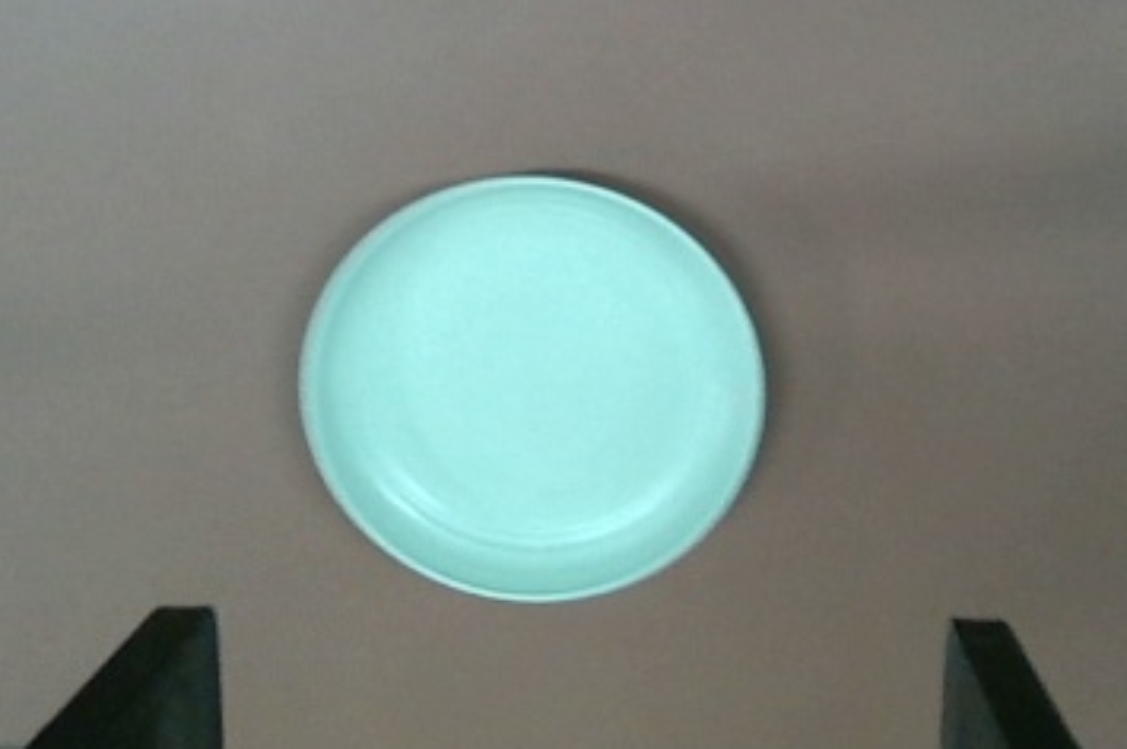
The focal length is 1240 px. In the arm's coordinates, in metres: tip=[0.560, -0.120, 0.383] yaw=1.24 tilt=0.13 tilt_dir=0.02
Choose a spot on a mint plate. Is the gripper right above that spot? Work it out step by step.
Mint plate: pixel (534, 391)
Where the gripper would land: (600, 186)
Error right in the image ≈ -0.033 m
Error up in the image ≈ -0.099 m
Image right, in the arm's axes = (cos(yaw), sin(yaw)) = (cos(1.24), sin(1.24)) = (0.325, 0.946)
Image up, in the arm's axes = (-sin(yaw), cos(yaw)) = (-0.946, 0.325)
Move = error right × image right + error up × image up = -0.033 × (0.325, 0.946) + (-0.099) × (-0.946, 0.325) = (0.083, -0.063) m
Target = tip + move = (0.560, -0.120) + (0.083, -0.063) = (0.643, -0.183) m
Distance to move = √(0.083² + (-0.063)²) = 0.104 m
Lined up (within 0.02 m)? 0.104 ≥ 0.02, so no
